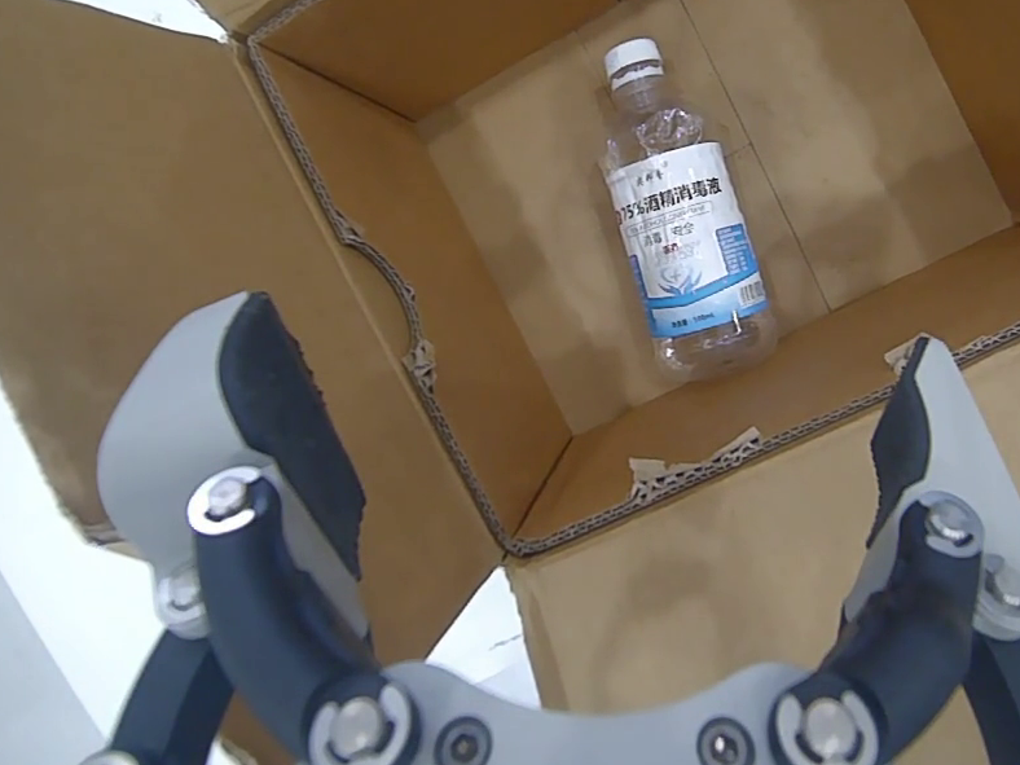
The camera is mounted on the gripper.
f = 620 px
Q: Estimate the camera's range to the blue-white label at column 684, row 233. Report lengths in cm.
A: Close to 30.9 cm.
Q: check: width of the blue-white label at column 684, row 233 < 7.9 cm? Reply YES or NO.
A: YES.
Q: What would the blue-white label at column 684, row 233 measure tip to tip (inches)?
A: It's 3.5 in long.
